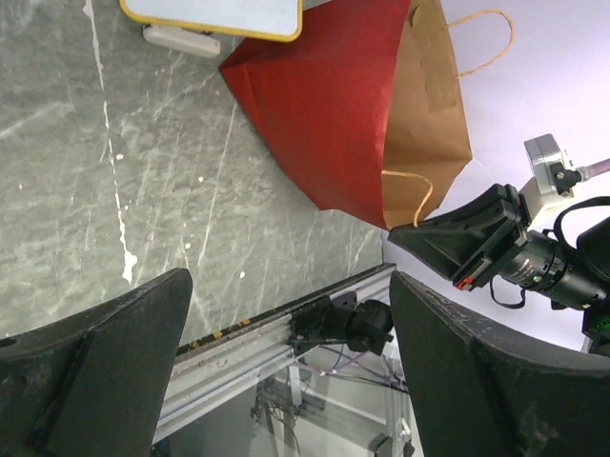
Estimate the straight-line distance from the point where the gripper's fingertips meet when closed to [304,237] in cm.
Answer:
54.0

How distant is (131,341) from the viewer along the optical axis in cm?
10.0

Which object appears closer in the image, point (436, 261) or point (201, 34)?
point (436, 261)

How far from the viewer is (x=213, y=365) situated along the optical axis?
0.545 m

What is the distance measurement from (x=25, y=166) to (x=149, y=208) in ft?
0.440

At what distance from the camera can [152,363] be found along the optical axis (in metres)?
0.114

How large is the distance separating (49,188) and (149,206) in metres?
0.110

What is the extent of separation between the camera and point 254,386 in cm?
60.7

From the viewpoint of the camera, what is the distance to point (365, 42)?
16.13 inches

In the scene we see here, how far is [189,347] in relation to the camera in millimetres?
515

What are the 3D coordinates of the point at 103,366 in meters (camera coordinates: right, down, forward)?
(-0.047, 0.032, 0.086)

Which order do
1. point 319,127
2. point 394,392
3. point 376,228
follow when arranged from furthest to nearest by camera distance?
point 394,392
point 376,228
point 319,127

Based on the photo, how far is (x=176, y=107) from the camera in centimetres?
49.3

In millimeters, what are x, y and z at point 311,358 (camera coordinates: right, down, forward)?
(13, 244, 712)

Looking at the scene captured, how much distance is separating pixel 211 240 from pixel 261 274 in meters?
0.114

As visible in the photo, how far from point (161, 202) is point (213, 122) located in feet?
0.470

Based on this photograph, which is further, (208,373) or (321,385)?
(321,385)

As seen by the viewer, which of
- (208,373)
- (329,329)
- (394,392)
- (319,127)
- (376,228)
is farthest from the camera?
(394,392)

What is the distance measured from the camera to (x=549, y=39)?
0.663 meters

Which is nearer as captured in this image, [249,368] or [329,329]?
[249,368]

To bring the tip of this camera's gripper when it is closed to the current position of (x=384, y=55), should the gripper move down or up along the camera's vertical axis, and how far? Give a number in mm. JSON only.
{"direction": "up", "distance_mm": 203}

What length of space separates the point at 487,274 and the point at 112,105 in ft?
1.480

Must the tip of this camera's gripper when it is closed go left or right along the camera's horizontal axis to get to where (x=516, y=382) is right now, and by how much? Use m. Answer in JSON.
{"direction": "right", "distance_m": 0.033}

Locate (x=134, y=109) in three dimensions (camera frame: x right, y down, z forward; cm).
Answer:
(-20.6, -14.8, 45.1)

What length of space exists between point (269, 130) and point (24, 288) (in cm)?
36.0

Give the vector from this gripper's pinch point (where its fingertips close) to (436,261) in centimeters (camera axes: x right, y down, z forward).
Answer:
(14.0, 1.4, 24.9)

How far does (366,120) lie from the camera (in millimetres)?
417
